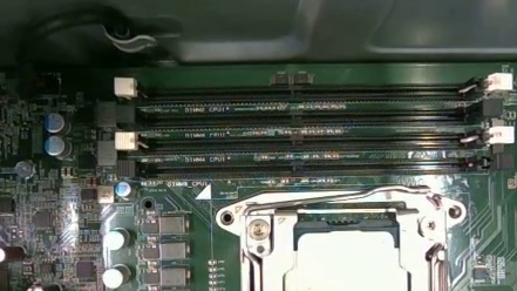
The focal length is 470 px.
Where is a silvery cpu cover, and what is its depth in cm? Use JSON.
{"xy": [264, 276], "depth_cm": 18.5}
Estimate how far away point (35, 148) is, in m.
0.188
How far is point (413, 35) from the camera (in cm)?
17.2
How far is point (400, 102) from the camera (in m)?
0.190
